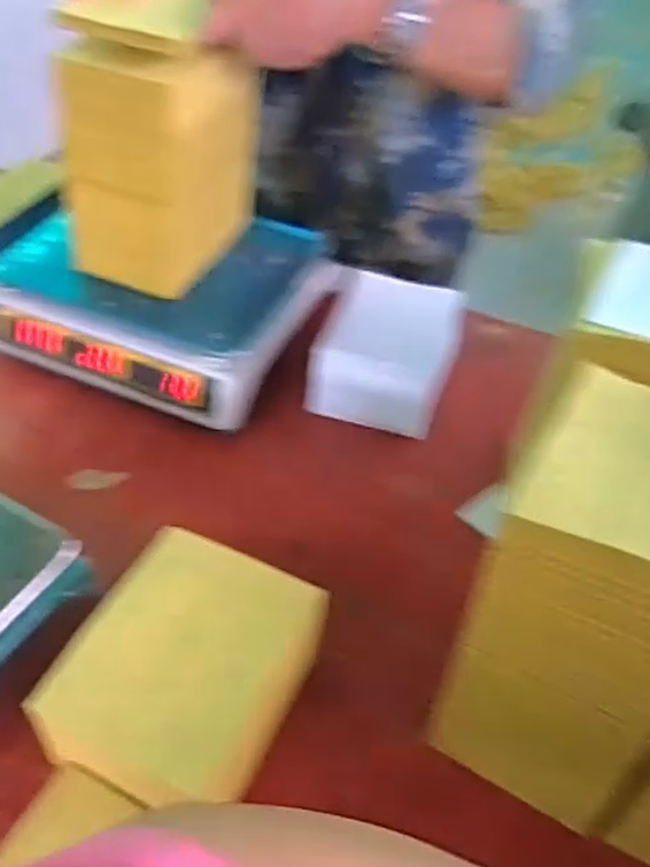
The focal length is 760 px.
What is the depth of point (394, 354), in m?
0.770
